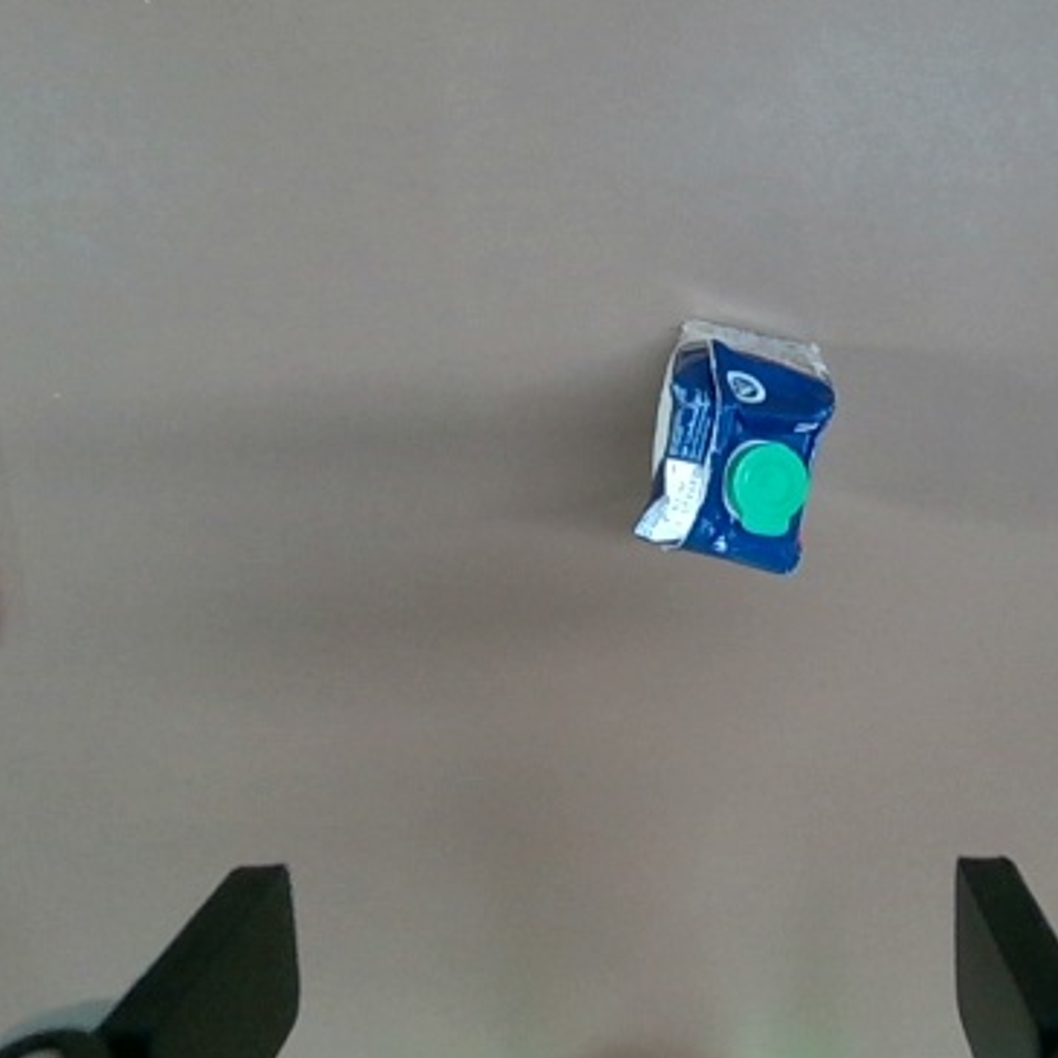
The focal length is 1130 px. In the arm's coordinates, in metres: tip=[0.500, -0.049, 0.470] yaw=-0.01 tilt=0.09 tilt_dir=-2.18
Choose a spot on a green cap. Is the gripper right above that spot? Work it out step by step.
Green cap: pixel (766, 479)
Going straight down, the gripper lands at: (701, 489)
Offset right in the picture ≈ 0.025 m
Offset up in the picture ≈ 0.003 m
Picture right, in the arm's axes = (cos(yaw), sin(yaw)) = (cos(-0.01), sin(-0.01)) = (1.000, -0.010)
Picture up, in the arm's axes = (-sin(yaw), cos(yaw)) = (0.010, 1.000)
Move = offset right × picture right + offset up × picture up = 0.025 × (1.000, -0.010) + 0.003 × (0.010, 1.000) = (0.025, 0.003) m
New position = tip + move = (0.500, -0.049) + (0.025, 0.003) = (0.525, -0.046) m
Length of the move = √(0.025² + 0.003²) = 0.025 m
Lined up (within 0.02 m)? 0.025 ≥ 0.02, so no
